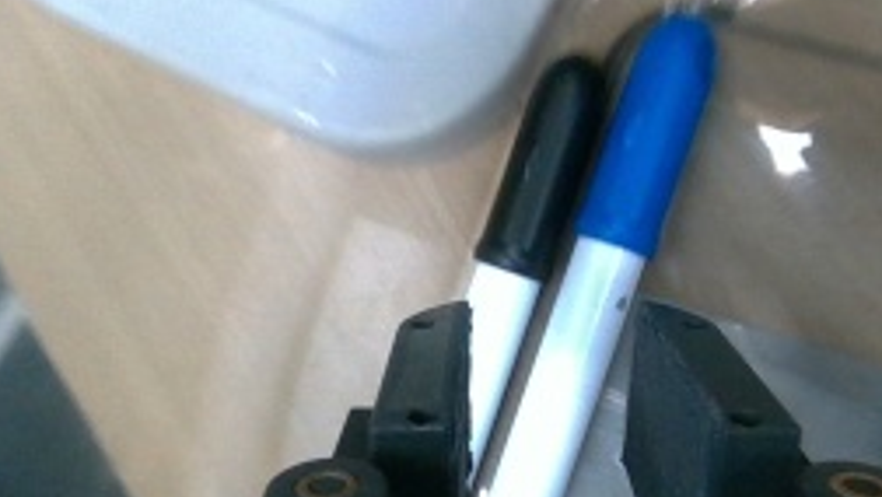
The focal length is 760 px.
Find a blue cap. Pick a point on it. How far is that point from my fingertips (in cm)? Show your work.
Where the fingertips would meet: at (534, 379), depth ≈ 11.2 cm
Blue cap: at (670, 82), depth ≈ 15.4 cm
Forward = object depth − fingertip depth = 15.4 − 11.2 = 4.2 cm
Right of the fingertips ≈ 3.1 cm
Down from the fingertips ≈ -5.8 cm
Straight-line distance = √(forward² + right² + down²) = √(4.2² + 3.1² + (-5.8)²) = 7.8 cm
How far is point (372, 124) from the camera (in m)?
0.18
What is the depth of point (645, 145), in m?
0.15
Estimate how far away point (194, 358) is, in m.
0.20
